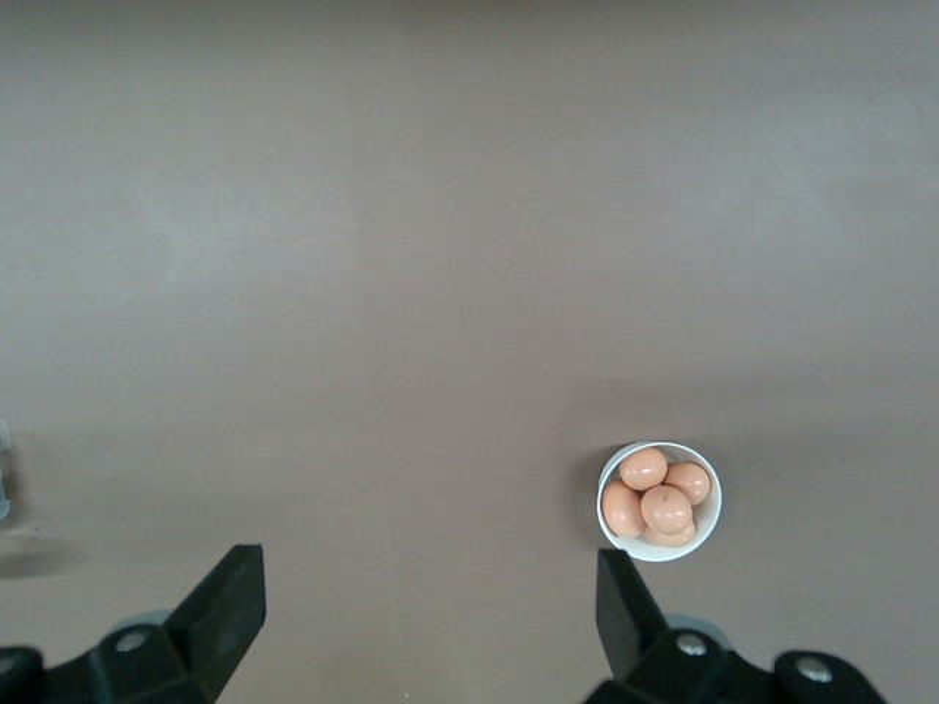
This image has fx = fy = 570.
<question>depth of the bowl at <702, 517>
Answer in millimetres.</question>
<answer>541 mm</answer>
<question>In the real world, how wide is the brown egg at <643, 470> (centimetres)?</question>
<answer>4.5 cm</answer>
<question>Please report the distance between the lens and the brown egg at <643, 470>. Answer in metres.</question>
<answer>0.529 m</answer>
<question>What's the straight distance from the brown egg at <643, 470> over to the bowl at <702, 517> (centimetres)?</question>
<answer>7.8 cm</answer>
